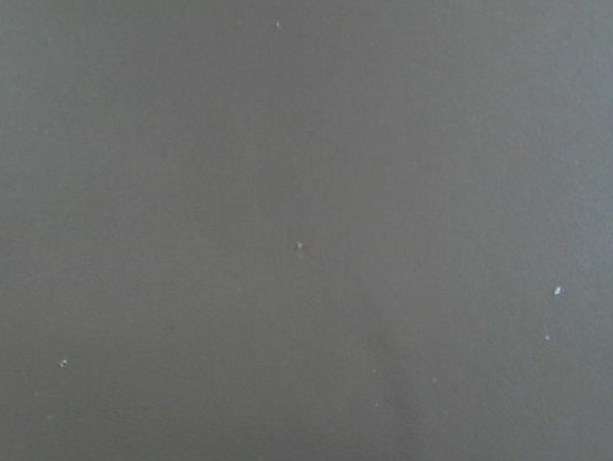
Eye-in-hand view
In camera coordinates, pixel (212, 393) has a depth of 168 mm.
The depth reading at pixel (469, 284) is 174 mm.
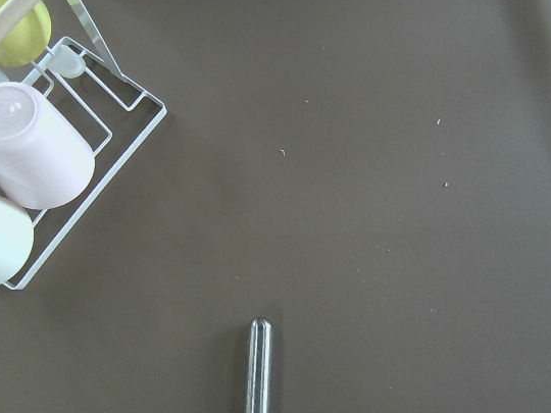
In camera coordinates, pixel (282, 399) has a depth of 451 mm.
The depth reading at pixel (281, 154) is 501 mm.
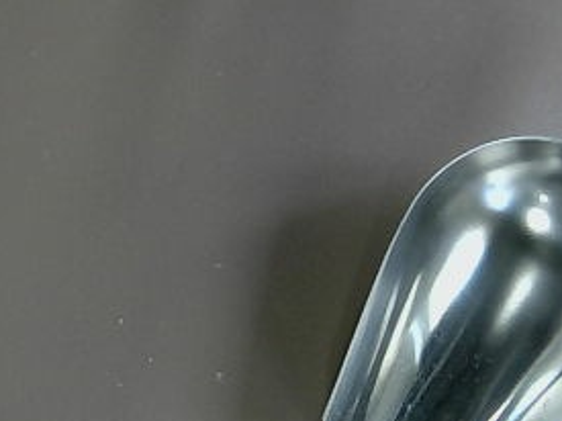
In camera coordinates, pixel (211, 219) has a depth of 373 mm.
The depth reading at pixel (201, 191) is 374 mm.
